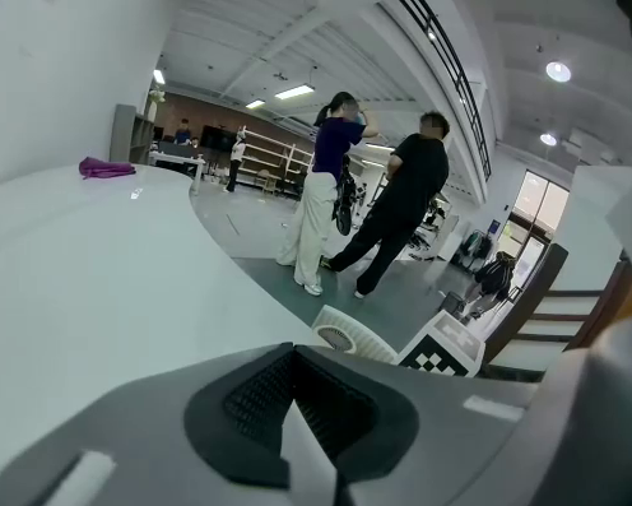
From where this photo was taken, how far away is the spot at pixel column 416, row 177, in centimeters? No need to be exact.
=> about 135 cm
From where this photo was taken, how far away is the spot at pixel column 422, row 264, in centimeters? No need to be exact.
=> about 422 cm
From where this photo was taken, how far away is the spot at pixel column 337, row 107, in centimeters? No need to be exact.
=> about 123 cm
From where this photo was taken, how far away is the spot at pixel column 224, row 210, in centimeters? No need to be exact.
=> about 324 cm
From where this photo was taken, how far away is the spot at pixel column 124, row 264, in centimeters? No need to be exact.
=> about 15 cm
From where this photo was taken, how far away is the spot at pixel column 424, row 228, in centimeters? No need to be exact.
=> about 391 cm
